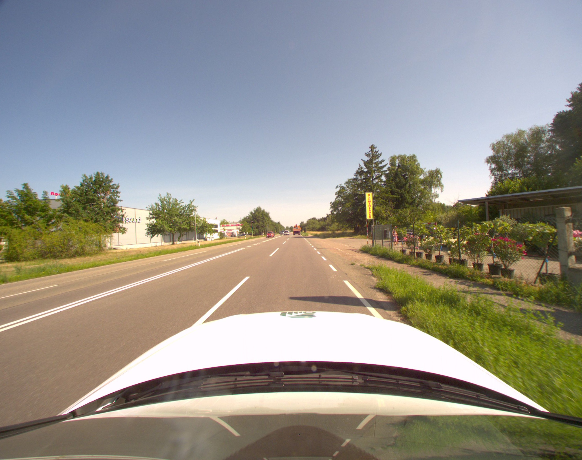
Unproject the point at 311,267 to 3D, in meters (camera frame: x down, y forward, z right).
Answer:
(1.56, 8.87, 0.67)

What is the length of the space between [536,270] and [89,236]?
88.1 feet

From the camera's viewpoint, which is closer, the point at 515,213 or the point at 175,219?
the point at 515,213

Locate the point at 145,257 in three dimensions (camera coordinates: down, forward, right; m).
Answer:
(2.14, 16.39, -11.25)

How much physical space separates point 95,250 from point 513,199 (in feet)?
104

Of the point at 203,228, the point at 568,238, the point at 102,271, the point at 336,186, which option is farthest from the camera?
the point at 203,228

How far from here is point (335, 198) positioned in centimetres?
4527

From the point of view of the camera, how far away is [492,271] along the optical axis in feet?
22.6

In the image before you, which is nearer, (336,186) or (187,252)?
(187,252)

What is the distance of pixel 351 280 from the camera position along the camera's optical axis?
21.4 ft

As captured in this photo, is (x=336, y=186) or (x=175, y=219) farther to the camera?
(x=336, y=186)

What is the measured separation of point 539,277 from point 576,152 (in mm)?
28504

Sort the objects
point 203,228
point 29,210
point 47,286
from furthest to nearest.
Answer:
point 203,228 → point 29,210 → point 47,286

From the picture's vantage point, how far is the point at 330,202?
4797 cm

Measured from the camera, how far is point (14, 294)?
632 centimetres

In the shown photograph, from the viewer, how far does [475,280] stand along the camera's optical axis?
6336 millimetres

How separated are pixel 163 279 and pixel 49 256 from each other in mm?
16216

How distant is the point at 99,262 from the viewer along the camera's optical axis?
1394 cm

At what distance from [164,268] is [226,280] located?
449 centimetres

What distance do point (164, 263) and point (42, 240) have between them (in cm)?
1303

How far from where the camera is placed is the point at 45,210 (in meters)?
23.4

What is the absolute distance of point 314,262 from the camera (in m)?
10.4

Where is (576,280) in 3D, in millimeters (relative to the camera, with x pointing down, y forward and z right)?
(1058, 4502, 5828)
